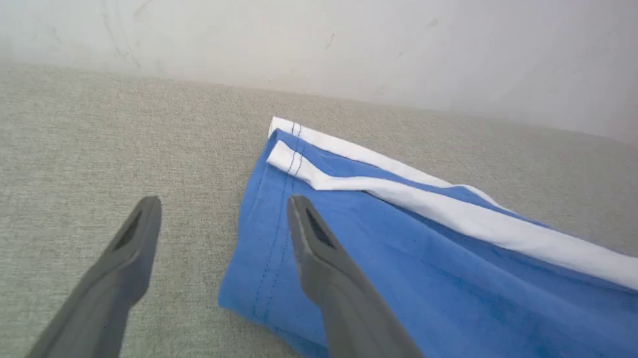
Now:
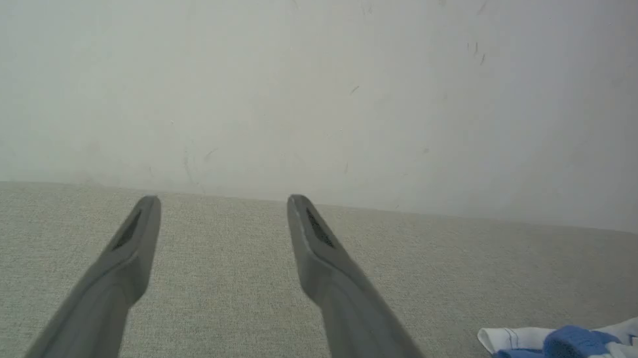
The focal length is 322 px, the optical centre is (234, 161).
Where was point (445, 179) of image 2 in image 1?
[443, 66]
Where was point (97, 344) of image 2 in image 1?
on the gripper
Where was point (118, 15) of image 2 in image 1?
out of view
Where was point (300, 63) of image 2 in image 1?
out of view
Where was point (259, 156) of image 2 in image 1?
[214, 20]
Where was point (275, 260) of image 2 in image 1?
[218, 190]
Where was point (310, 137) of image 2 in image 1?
out of view
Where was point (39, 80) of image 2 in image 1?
out of view
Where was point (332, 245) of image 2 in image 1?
on the gripper
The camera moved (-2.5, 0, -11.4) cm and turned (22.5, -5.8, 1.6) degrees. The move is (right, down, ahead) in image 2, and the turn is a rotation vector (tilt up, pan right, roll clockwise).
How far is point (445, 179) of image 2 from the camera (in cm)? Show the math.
In image 1: (443, 66)
Lens distortion: small
With the camera's turn undone = (443, 66) rotated by (-22.5, 5.8, -1.6) degrees = (482, 187)
Shift in x = 482 − 445 = 37 px
Pixels from centre = 482 − 234 = 248 px
Depth = (focal length × move right − pixels from centre × move ahead) / shift = (322 × (-2.5) − 248 × (-11.4)) / 37 = (-805 − (-2827.2)) / 37 = 2022.2 / 37 = 54.7 cm
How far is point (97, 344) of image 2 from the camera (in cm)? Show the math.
In image 1: it moves with the camera, so can't triangulate
Estimated depth ≈ 6.2 cm
